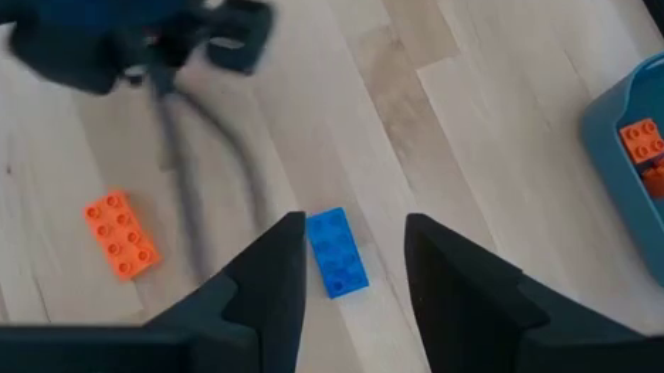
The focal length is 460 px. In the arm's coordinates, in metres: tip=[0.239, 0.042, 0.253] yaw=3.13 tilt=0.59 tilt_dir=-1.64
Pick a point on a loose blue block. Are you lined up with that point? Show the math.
Loose blue block: pixel (335, 253)
Spot straight below the gripper: (306, 268)
Offset right in the picture: about 0.022 m
Offset up in the picture: about 0.011 m
Picture right, in the arm's axes = (cos(yaw), sin(yaw)) = (cos(3.13), sin(3.13)) = (-1.000, 0.012)
Picture up, in the arm's axes = (-sin(yaw), cos(yaw)) = (-0.012, -1.000)
Move = offset right * picture right + offset up * picture up = 0.022 * (-1.000, 0.012) + 0.011 * (-0.012, -1.000) = (-0.022, -0.011) m
Goal = tip + move = (0.239, 0.042) + (-0.022, -0.011) = (0.217, 0.031) m
Length of the move = sqrt((-0.022)^2 + (-0.011)^2) = 0.025 m
Lined up (within 0.02 m)? 0.025 >= 0.02, so no
